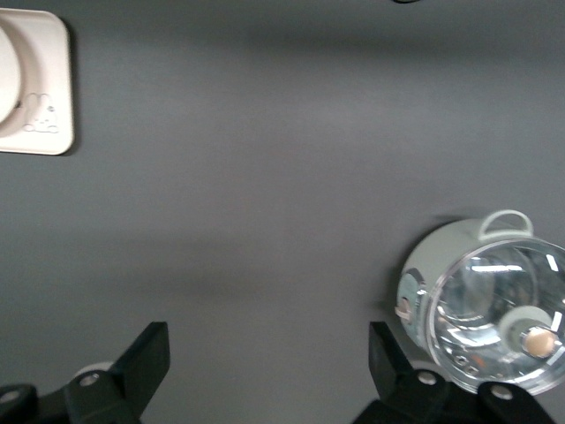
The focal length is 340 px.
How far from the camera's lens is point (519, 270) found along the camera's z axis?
21.22 inches

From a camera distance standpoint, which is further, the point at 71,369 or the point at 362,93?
the point at 71,369

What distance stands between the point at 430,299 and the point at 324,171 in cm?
25.4

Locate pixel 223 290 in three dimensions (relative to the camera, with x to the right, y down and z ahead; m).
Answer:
(-0.110, 0.139, 0.618)

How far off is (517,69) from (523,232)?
0.266 meters

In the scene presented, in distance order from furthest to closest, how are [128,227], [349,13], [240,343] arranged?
[240,343]
[128,227]
[349,13]

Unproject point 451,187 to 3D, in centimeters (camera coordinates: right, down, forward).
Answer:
(28.2, -4.3, 57.6)

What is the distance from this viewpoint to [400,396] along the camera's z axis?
3.88 inches

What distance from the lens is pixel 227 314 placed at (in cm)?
62.7

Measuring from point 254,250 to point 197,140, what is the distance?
21.2 centimetres

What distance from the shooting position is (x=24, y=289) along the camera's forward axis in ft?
2.044

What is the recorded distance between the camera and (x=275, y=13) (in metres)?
0.530

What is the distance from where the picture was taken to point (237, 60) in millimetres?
544

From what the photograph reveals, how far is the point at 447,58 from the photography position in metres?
0.537

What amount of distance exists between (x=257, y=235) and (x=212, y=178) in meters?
0.124

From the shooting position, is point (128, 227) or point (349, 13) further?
point (128, 227)

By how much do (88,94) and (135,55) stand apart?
0.103 meters

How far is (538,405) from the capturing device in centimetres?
8.9

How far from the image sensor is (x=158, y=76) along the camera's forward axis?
551 mm

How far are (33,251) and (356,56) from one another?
2.144 ft

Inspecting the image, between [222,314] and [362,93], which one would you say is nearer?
[362,93]

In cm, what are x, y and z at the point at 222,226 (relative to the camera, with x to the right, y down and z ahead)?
(-10.8, 2.3, 59.6)

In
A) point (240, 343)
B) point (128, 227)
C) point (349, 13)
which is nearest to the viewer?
point (349, 13)
